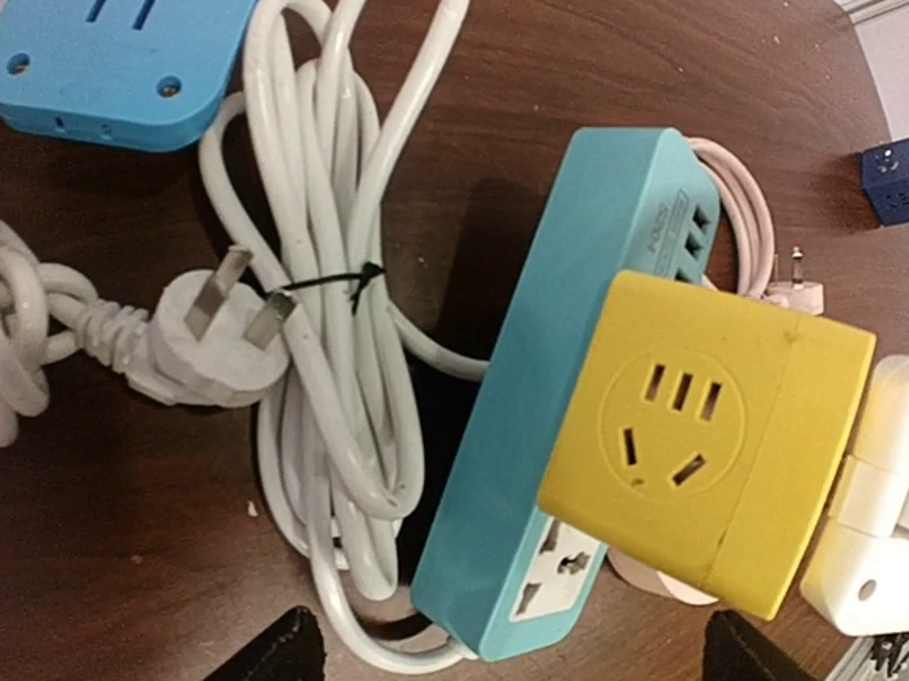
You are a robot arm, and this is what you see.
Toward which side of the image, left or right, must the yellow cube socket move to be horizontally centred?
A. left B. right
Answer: A.
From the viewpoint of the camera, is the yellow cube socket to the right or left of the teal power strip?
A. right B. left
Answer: A.
